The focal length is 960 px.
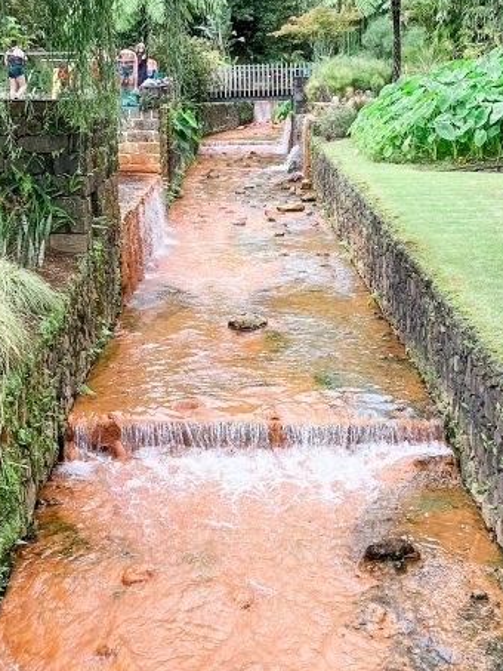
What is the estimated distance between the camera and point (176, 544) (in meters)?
4.49

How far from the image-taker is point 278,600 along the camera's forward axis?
4016 millimetres

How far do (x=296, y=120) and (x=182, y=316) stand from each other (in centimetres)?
1251

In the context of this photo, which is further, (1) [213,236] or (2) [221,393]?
(1) [213,236]

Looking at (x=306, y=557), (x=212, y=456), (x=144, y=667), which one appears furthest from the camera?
(x=212, y=456)

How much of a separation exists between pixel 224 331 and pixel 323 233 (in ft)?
14.9

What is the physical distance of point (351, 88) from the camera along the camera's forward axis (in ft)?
60.3

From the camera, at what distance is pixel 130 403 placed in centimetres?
580

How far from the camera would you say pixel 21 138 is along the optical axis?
6.36 metres

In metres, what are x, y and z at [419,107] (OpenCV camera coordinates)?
(2.25, -3.05, 12.56)

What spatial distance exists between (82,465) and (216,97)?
2096cm

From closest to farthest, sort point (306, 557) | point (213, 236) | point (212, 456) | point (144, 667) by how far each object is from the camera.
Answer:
point (144, 667)
point (306, 557)
point (212, 456)
point (213, 236)

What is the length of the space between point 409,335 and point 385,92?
350 inches

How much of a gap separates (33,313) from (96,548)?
139cm

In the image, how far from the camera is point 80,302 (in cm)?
610

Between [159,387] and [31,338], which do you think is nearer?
[31,338]

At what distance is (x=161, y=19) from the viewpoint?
18.1ft

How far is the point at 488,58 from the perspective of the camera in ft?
42.3

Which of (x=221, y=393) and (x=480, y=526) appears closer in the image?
(x=480, y=526)

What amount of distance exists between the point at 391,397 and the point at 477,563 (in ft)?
5.78

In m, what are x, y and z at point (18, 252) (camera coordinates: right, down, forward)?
(-1.55, -0.56, 6.37)

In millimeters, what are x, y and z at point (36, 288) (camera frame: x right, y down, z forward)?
(-1184, -269, 5291)

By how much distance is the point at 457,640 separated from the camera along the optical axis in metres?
3.72
